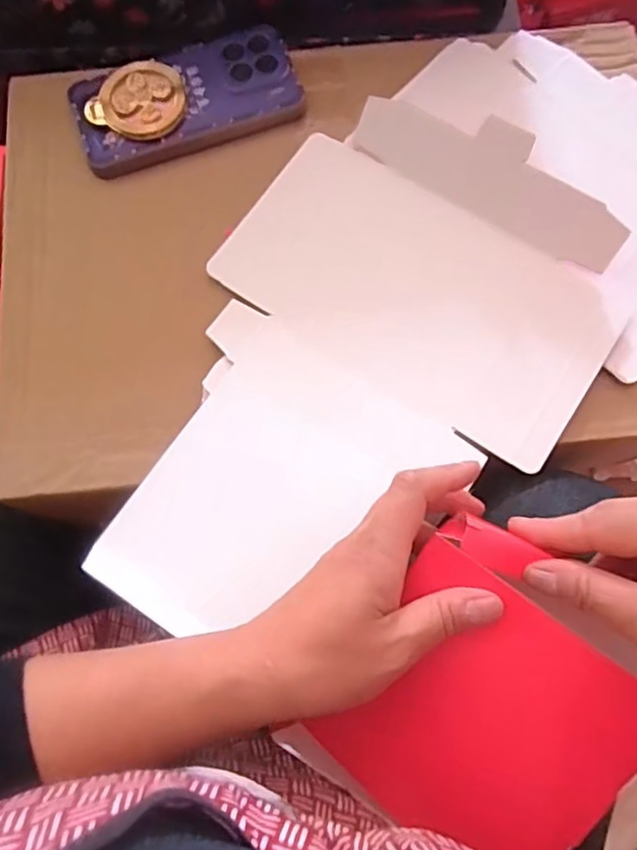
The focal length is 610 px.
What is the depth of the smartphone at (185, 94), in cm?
41.4
